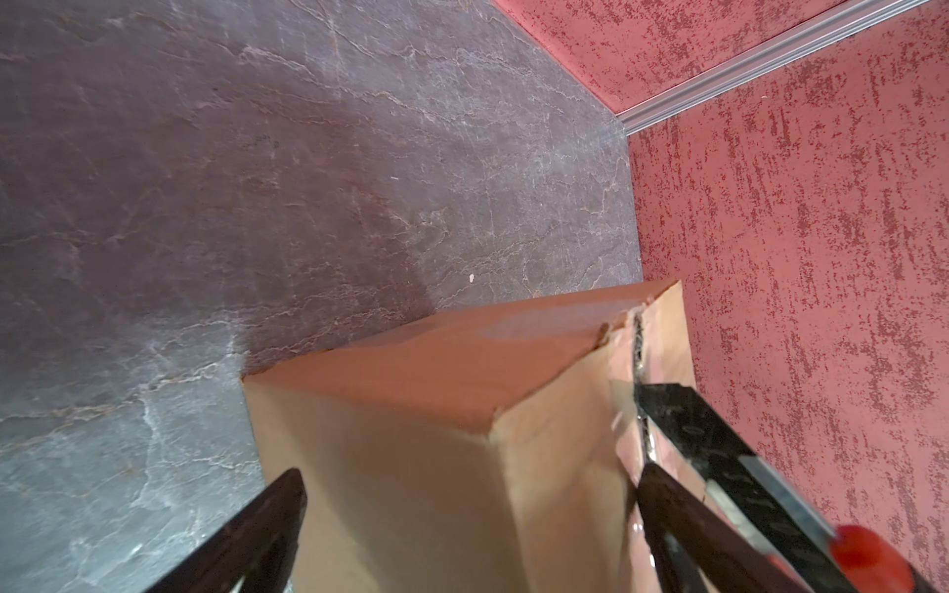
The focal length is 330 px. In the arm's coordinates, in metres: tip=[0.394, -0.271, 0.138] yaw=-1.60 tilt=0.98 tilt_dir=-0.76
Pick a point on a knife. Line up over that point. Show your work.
Knife: at (693, 436)
Going straight down, the gripper lands at: (468, 487)
Offset right in the picture ≈ 0.048 m
Offset up in the picture ≈ 0.011 m
Picture right, in the arm's axes = (cos(yaw), sin(yaw)) = (cos(-1.60), sin(-1.60)) = (-0.029, -1.000)
Picture up, in the arm's axes = (-sin(yaw), cos(yaw)) = (1.000, -0.029)
Move = offset right · picture right + offset up · picture up = 0.048 · (-0.029, -1.000) + 0.011 · (1.000, -0.029) = (0.010, -0.048) m
Goal = tip + move = (0.394, -0.271) + (0.010, -0.048) = (0.404, -0.319) m
Length of the move = √(0.010² + (-0.048)²) = 0.049 m
Lined up already (within 0.02 m)? 0.049 ≥ 0.02, so no
